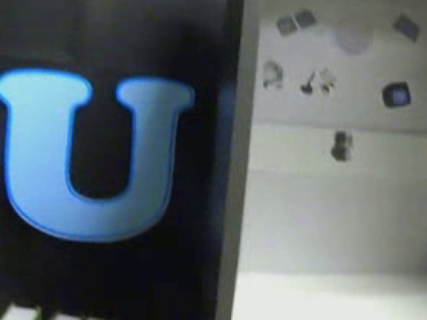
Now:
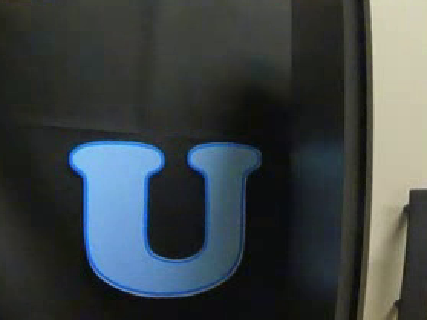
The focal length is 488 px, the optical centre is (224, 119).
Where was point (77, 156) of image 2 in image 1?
[3, 85]
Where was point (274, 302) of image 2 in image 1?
[198, 254]
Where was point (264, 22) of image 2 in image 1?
out of view
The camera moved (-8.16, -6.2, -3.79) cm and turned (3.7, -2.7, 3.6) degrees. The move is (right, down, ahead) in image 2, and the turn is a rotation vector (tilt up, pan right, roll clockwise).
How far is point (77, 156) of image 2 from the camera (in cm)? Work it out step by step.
Same point in image 1: (3, 85)
Lens distortion: too large to triangulate
Estimated depth ≈ 82.2 cm
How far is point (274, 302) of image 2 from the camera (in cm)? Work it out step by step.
Same point in image 1: (198, 254)
Lens distortion: too large to triangulate
Estimated depth ≈ 84.7 cm
